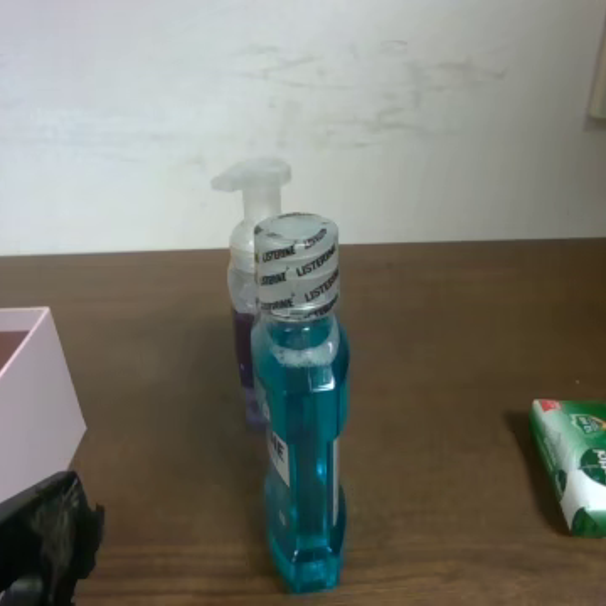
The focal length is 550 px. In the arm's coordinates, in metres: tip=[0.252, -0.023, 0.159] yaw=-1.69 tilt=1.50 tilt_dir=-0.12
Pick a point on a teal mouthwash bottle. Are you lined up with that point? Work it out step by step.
Teal mouthwash bottle: at (298, 335)
Going straight down, the gripper lands: below the image
Error right in the image ≈ -0.020 m
Error up in the image ≈ 0.105 m
Image right, in the arm's axes = (cos(yaw), sin(yaw)) = (cos(-1.69), sin(-1.69)) = (-0.119, -0.993)
Image up, in the arm's axes = (-sin(yaw), cos(yaw)) = (0.993, -0.119)
Move = error right × image right + error up × image up = -0.020 × (-0.119, -0.993) + 0.105 × (0.993, -0.119) = (0.107, 0.007) m
Target = tip + move = (0.252, -0.023) + (0.107, 0.007) = (0.359, -0.016) m
Distance to move = √(0.107² + 0.007²) = 0.107 m
Lined up (within 0.02 m)? 0.107 ≥ 0.02, so no
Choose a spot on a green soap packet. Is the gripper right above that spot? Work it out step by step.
Green soap packet: at (601, 470)
Going straight down, the gripper lands: below the image
Error right in the image ≈ 0.134 m
Error up in the image ≈ 0.145 m
Image right, in the arm's axes = (cos(yaw), sin(yaw)) = (cos(-1.69), sin(-1.69)) = (-0.119, -0.993)
Image up, in the arm's axes = (-sin(yaw), cos(yaw)) = (0.993, -0.119)
Move = error right × image right + error up × image up = 0.134 × (-0.119, -0.993) + 0.145 × (0.993, -0.119) = (0.128, -0.150) m
Target = tip + move = (0.252, -0.023) + (0.128, -0.150) = (0.380, -0.173) m
Distance to move = √(0.128² + (-0.150)²) = 0.197 m
Lined up (within 0.02 m)? 0.197 ≥ 0.02, so no
